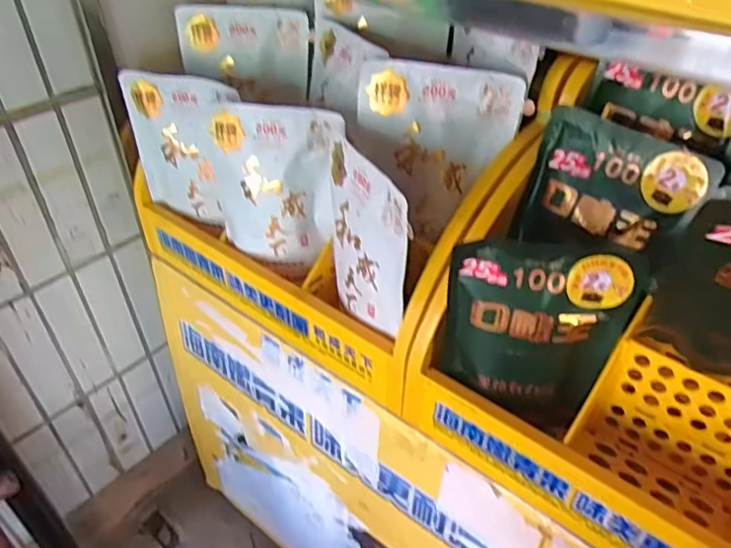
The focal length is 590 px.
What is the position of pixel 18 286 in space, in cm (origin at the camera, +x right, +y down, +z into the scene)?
(-55.6, 2.0, 94.6)

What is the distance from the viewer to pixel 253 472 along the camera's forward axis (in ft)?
3.663

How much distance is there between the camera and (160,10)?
2.848ft

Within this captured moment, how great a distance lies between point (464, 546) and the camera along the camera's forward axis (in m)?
0.732

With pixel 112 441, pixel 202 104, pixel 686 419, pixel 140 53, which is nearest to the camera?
pixel 686 419

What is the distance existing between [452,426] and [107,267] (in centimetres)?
71.6

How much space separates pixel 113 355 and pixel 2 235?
12.62 inches

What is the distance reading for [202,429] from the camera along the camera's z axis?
1196mm

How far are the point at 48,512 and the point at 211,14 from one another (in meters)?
0.964

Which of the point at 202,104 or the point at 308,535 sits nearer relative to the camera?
the point at 202,104

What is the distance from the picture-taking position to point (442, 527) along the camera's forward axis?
745 millimetres

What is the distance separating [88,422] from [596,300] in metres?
1.006

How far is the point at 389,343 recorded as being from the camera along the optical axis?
64.4 cm

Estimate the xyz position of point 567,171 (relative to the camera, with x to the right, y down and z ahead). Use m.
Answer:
(0.203, -0.102, 0.593)

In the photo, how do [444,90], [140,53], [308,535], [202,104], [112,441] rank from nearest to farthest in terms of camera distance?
[444,90], [202,104], [140,53], [308,535], [112,441]

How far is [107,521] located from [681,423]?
3.880 ft

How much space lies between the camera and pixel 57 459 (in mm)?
1125

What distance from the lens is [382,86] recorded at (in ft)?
2.128

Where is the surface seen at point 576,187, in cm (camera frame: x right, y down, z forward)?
(21.1, -8.6, 59.0)

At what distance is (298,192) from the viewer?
73.3 centimetres

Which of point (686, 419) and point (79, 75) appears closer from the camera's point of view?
point (686, 419)

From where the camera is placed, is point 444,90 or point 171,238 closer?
point 444,90

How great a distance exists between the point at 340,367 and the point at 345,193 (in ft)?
0.711
